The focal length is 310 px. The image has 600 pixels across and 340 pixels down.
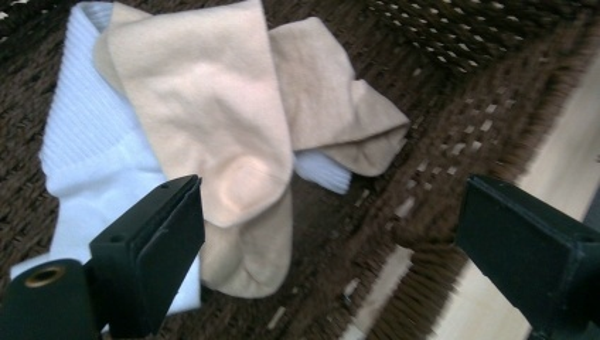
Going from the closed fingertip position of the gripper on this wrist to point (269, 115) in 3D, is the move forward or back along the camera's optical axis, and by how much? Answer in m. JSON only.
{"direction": "forward", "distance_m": 0.056}

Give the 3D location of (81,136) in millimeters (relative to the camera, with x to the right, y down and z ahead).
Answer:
(-119, -18, 167)

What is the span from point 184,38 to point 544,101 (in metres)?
0.168

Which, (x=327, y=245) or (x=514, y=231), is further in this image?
(x=327, y=245)

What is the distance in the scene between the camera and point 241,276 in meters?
0.184

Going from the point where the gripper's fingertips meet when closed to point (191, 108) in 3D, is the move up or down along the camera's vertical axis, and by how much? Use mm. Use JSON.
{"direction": "up", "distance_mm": 40}

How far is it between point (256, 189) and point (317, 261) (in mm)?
65

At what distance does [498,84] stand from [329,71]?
0.096m

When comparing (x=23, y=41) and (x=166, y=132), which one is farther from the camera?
(x=23, y=41)

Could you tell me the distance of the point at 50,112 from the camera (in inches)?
6.46

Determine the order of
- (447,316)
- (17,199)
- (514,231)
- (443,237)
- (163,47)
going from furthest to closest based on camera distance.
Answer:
(447,316)
(17,199)
(163,47)
(443,237)
(514,231)

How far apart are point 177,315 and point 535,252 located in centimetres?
18.1

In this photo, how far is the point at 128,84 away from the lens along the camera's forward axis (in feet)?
0.518

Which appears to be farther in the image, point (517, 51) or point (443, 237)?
point (517, 51)

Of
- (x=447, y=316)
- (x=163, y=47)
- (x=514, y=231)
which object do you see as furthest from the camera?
(x=447, y=316)

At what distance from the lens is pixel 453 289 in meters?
0.108

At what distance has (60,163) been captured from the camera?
0.539 feet

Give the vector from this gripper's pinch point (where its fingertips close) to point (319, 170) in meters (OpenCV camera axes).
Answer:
(0.003, -0.006, 0.088)

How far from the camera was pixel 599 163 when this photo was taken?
0.268 metres

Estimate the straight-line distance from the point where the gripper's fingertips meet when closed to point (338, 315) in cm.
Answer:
7.0

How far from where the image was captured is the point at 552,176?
0.840 feet

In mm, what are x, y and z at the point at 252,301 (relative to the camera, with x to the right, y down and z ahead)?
(-28, 82, 189)

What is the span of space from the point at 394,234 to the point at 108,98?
0.171 meters

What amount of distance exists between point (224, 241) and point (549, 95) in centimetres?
17.5

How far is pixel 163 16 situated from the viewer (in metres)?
0.156

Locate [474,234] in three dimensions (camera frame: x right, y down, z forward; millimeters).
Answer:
(50, 18, 86)

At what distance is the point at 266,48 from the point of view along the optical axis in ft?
0.532
